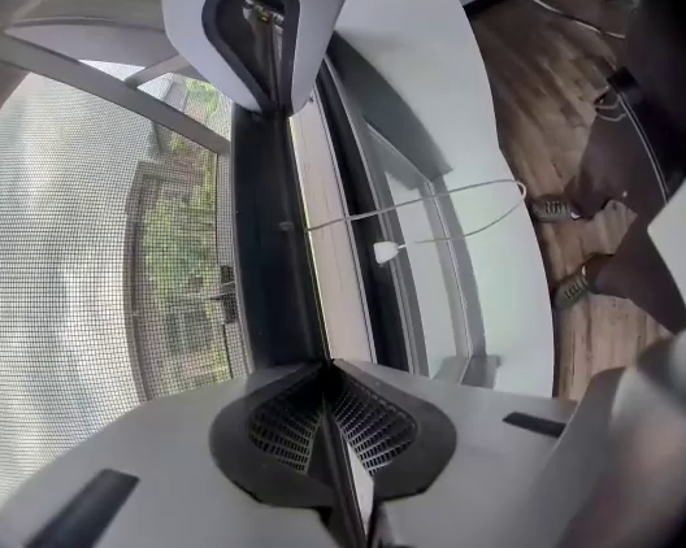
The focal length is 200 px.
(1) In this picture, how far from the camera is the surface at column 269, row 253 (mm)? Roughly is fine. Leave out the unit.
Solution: 110
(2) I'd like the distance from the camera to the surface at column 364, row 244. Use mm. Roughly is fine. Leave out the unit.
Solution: 185
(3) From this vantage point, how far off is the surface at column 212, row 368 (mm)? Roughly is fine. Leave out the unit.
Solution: 324
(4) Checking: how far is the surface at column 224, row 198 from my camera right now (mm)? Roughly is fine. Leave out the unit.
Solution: 408
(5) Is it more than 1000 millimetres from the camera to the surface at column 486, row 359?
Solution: no
